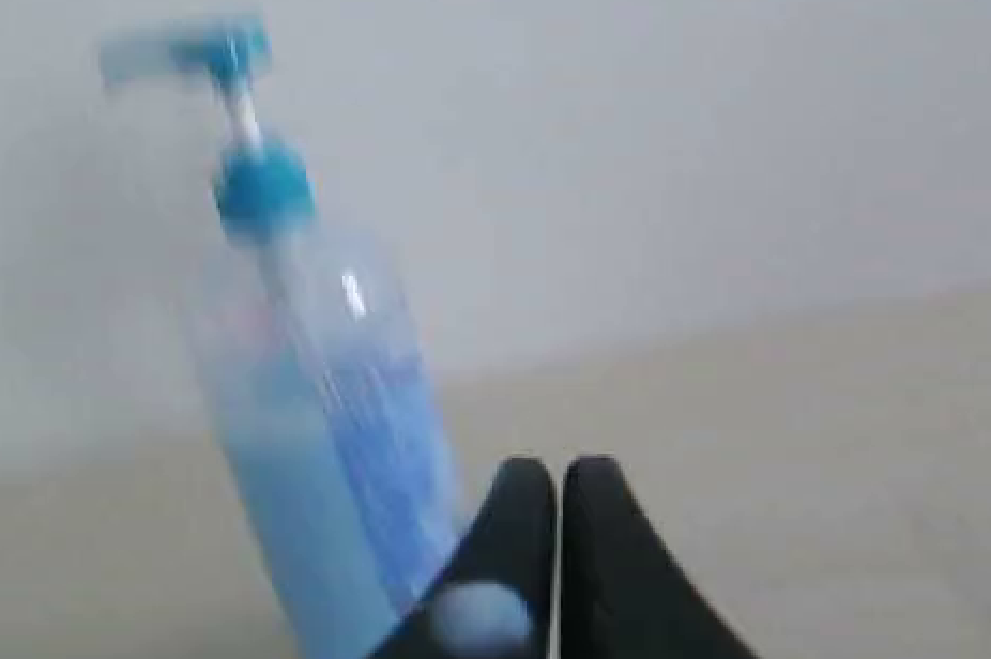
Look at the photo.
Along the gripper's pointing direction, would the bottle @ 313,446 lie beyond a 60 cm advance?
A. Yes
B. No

B. No

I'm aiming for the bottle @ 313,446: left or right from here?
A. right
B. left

B. left

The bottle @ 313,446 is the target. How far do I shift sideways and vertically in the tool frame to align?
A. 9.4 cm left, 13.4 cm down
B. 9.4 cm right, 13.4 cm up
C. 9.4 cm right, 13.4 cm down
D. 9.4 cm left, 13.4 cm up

A. 9.4 cm left, 13.4 cm down

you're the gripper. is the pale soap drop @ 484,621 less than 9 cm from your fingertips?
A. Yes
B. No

A. Yes

